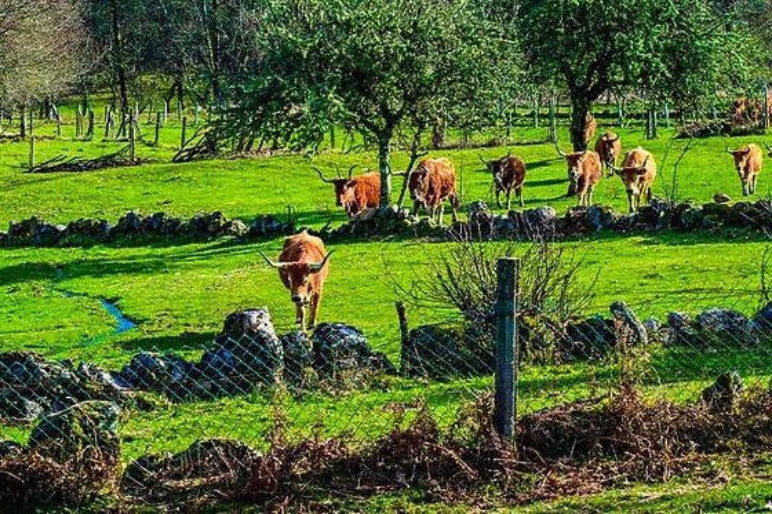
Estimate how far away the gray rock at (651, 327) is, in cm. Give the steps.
Edges: (651, 316), (651, 341)
True size ≈ 31.6 cm
Size in pixels = 341 − 316 = 25 px
Focal length ≈ 1110 px
Distance from the camera = focal length × true size ÷ size in pixels = 1110 × 31.6 ÷ 25 = 1403.0 cm
